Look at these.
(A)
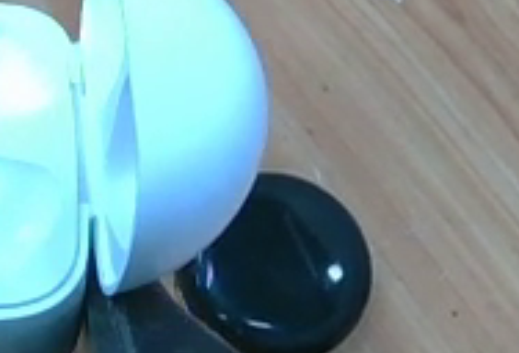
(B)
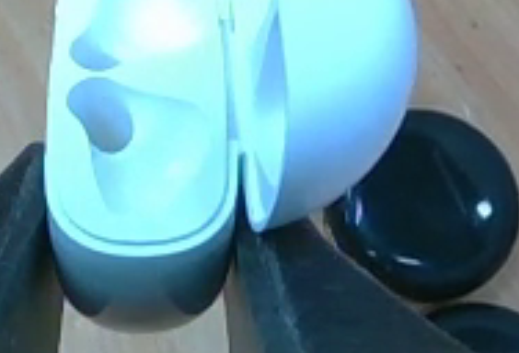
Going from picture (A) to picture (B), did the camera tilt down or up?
Down
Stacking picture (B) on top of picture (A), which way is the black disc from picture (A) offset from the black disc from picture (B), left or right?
Left
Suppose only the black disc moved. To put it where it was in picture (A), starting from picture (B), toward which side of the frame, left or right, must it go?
Left
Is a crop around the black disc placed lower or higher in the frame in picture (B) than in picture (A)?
Higher
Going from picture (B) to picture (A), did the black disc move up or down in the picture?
Down
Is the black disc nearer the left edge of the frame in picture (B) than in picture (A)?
No
